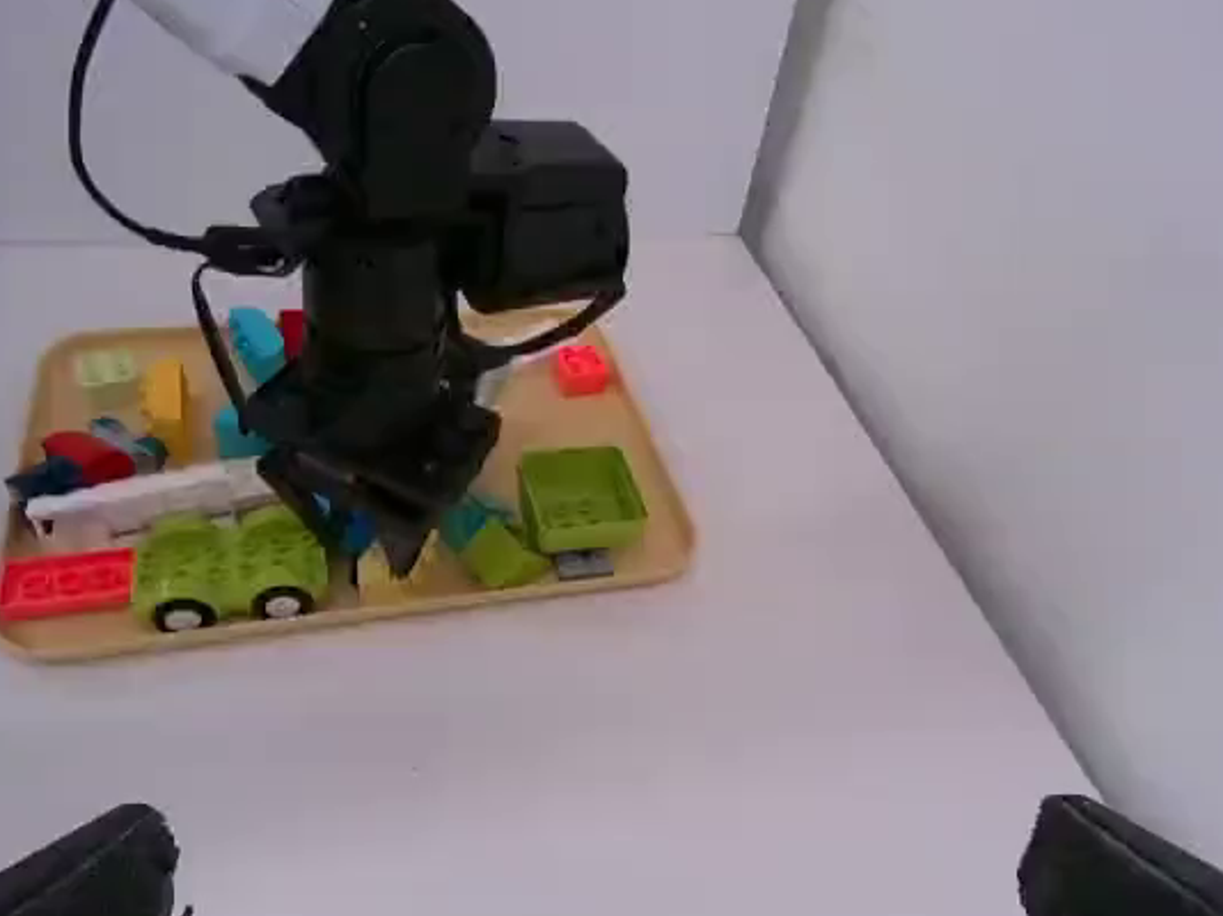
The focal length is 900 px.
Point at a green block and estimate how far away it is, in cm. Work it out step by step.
Location: (578, 493)
Endpoints: (521, 504), (639, 493)
Size in pixels = sqrt((639 - 521)^2 + (504 - 493)^2) = 119 px
Actual size: about 6.8 cm
Depth = focal length * actual size / size in pixels = 900 * 6.8 / 119 = 51.4 cm
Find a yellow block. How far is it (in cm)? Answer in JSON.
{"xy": [166, 385], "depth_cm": 54.0}
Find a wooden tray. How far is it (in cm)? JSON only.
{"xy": [541, 420], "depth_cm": 61.4}
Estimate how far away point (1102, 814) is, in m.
0.084
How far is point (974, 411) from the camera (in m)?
0.582
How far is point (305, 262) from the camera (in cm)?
33.4
